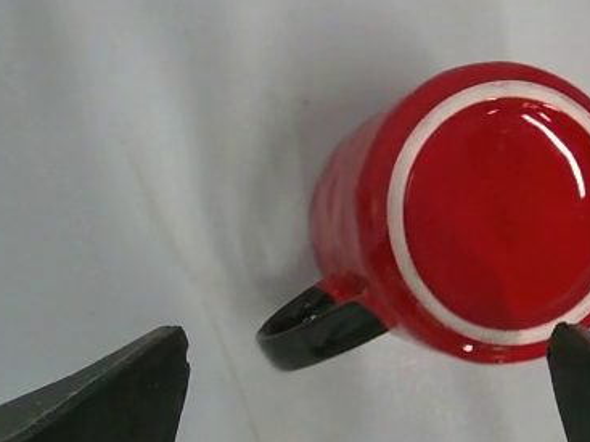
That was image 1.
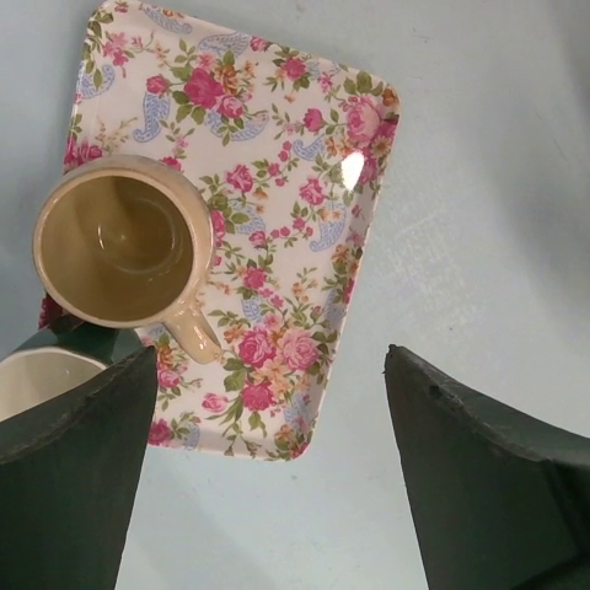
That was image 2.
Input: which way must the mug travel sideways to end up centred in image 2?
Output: Right.
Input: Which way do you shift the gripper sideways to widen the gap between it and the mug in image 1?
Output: Left.
